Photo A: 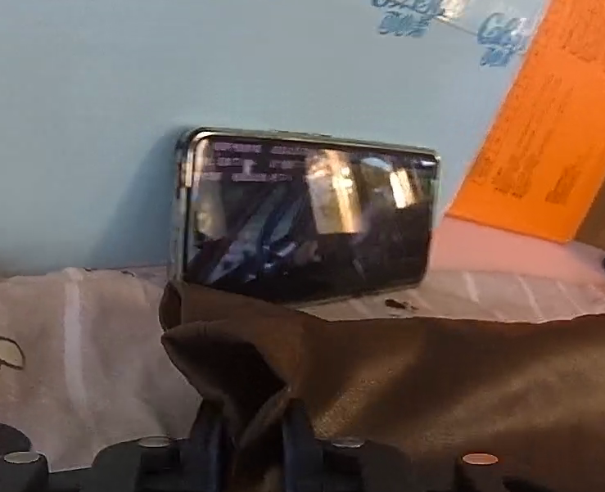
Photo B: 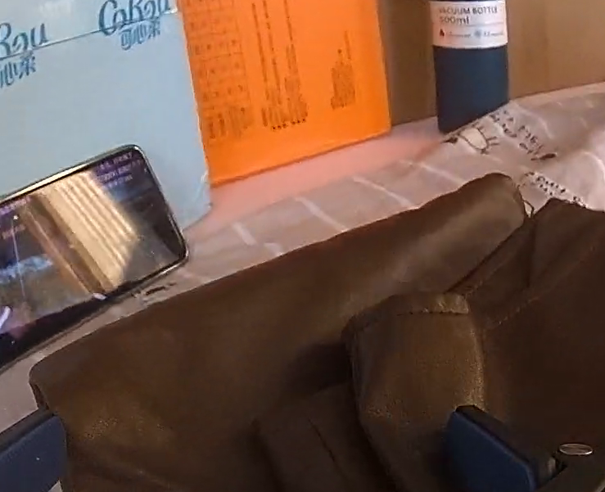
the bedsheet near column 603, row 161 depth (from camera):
33.9 centimeters
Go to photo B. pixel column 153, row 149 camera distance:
34.1 centimeters
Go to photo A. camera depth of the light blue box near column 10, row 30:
15.4 centimeters
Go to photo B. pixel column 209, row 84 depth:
41.6 centimeters
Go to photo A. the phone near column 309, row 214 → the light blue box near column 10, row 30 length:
14.1 centimeters
